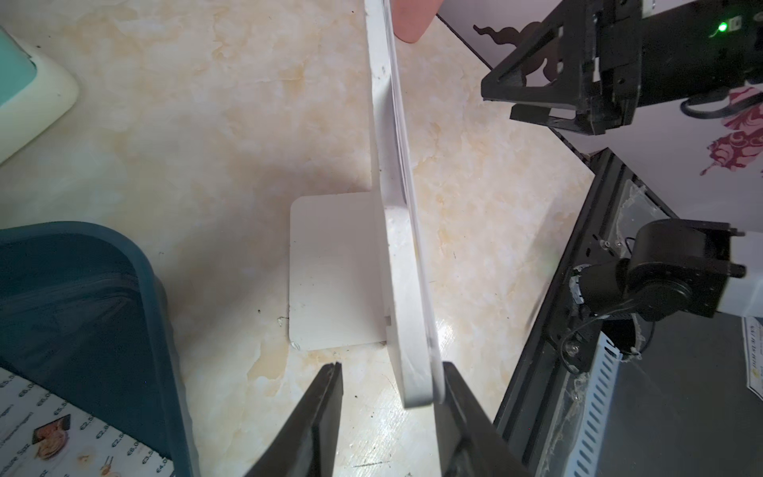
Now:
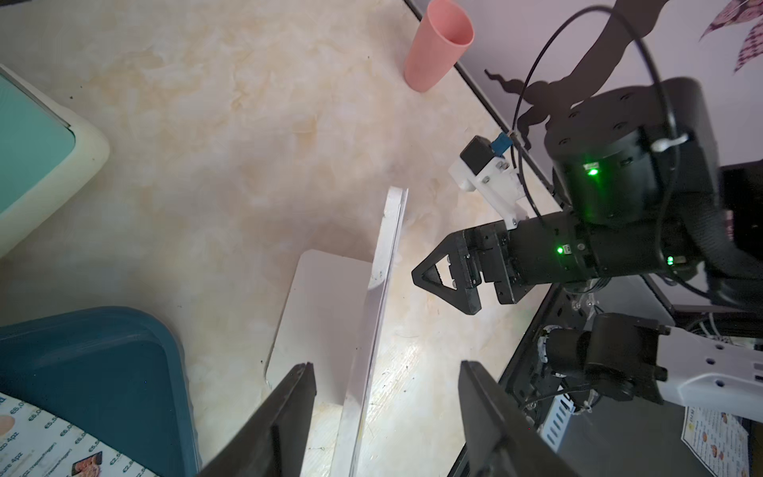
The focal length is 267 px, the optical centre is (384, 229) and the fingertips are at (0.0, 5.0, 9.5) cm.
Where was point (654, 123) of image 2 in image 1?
out of view
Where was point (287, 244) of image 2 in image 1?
[280, 187]
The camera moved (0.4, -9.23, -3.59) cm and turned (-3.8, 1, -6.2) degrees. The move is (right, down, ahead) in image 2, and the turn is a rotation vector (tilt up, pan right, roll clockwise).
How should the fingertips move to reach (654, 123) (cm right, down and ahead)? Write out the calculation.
Same point in image 1: out of view, so can't triangulate
Estimated depth ≈ 14.3 cm
Right of the camera ≈ 14.6 cm
Down from the camera ≈ -5.3 cm
From the fingertips = (right, down, depth) − fingertips = (14.6, -5.3, 14.3) − (0.0, 5.0, 9.5) = (14.6, -10.3, 4.8) cm
Would closing now pinch that exact spot? no
